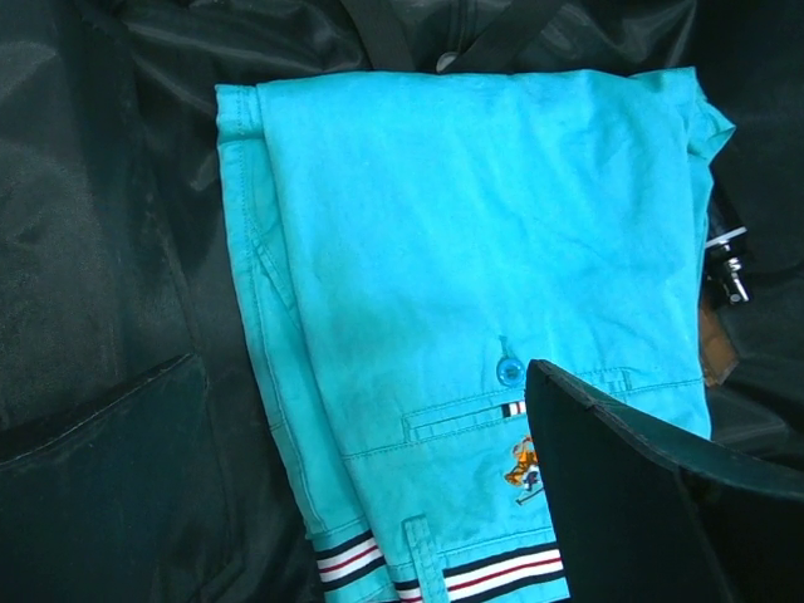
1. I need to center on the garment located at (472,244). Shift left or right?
Right.
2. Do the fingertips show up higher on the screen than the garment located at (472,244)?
No.
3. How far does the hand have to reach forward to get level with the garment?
0.133 meters.
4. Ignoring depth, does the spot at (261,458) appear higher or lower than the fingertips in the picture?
Lower.
